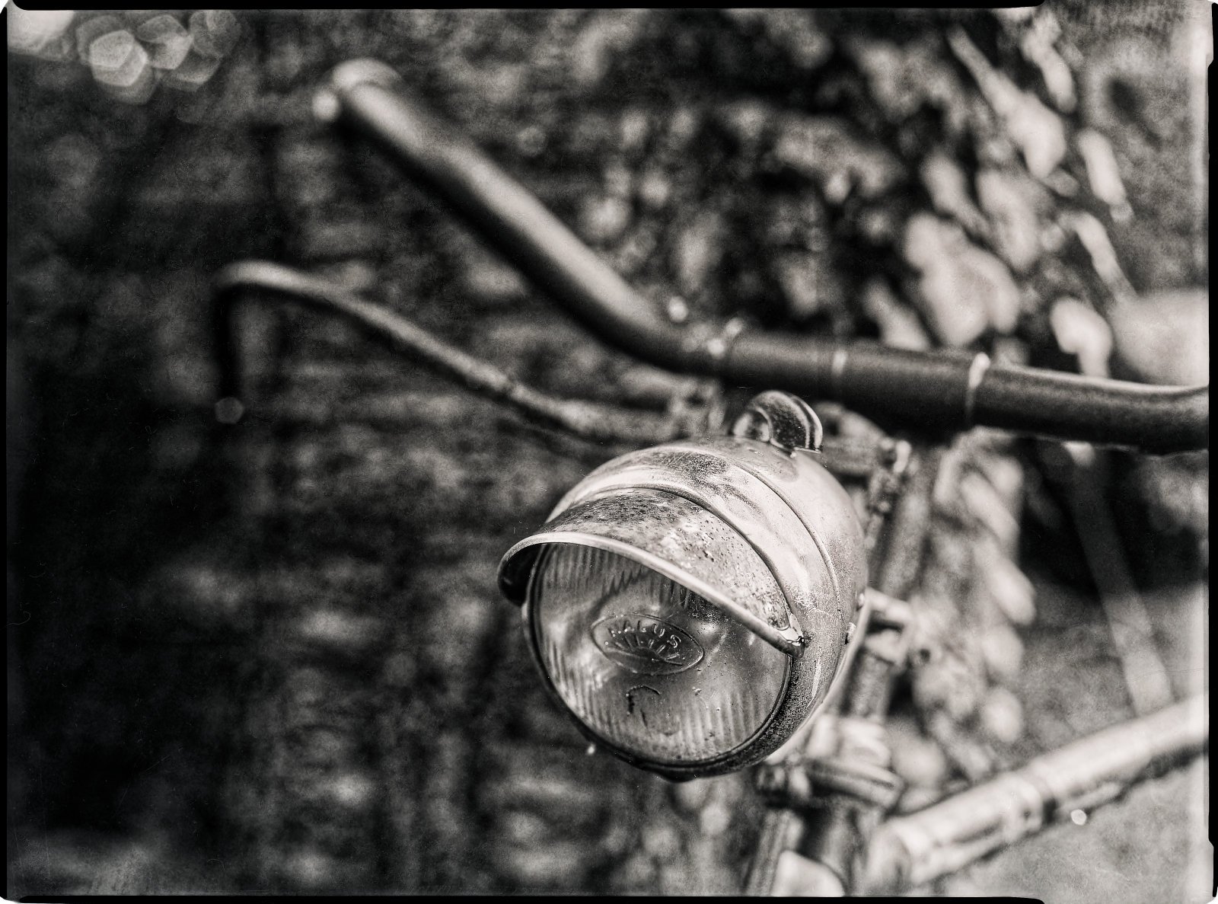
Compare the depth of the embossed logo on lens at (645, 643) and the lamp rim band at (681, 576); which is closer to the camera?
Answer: Of the two, the embossed logo on lens at (645, 643) and the lamp rim band at (681, 576), the one nearest the camera is the lamp rim band.
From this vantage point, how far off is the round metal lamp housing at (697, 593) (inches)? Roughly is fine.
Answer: Relative to the camera, the round metal lamp housing at (697, 593) sits at a depth of 12 inches.
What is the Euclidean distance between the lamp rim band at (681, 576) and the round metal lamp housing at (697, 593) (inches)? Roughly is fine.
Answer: Straight-line distance, the lamp rim band at (681, 576) to the round metal lamp housing at (697, 593): 1 inch.
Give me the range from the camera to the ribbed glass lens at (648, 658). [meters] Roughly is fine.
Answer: The ribbed glass lens at (648, 658) has a depth from the camera of 0.33 meters.
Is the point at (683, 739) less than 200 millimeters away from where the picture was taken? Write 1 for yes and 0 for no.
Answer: 0
